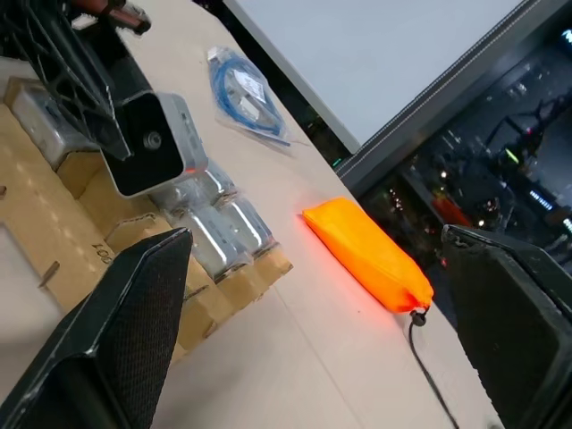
Input: Is pixel (356, 327) less than 27cm away from where the picture was taken?
A. No
B. Yes
Output: A
Input: Identify the one closer to the camera: pixel (220, 323) or pixel (353, 224).
A. pixel (353, 224)
B. pixel (220, 323)
Output: B
Input: I'm trying to figure out if pixel (392, 138) or pixel (492, 276) is closer to the camera. Which?
A. pixel (392, 138)
B. pixel (492, 276)
Output: B
Input: Depth reading at pixel (504, 353)?
A. 24.4cm
B. 7.0cm
C. 13.1cm
D. 45.6cm
Output: B
Input: Find the real distance, not the image one, between pixel (504, 353) and pixel (392, 138).
A. 146.0cm
B. 77.3cm
C. 275.5cm
D. 520.1cm
Output: B
Input: Is the gap between the camera and pixel (26, 116) smaller than 8cm?
A. No
B. Yes
Output: A
